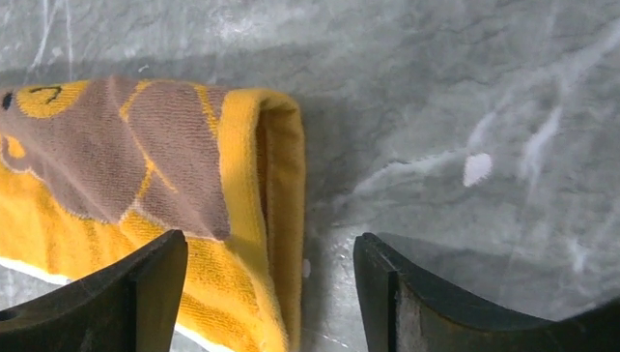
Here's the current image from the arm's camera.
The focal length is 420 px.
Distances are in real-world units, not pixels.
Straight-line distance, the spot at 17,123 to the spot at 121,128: 8 cm.
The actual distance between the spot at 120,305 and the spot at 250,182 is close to 6 cm.
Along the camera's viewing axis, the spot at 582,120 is 12 cm out.
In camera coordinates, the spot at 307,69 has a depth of 15 cm.
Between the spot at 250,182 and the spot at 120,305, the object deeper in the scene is the spot at 250,182.
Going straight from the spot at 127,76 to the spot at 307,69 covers 10 cm.
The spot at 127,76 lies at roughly 19 cm from the camera.
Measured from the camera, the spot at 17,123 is 21 cm away.
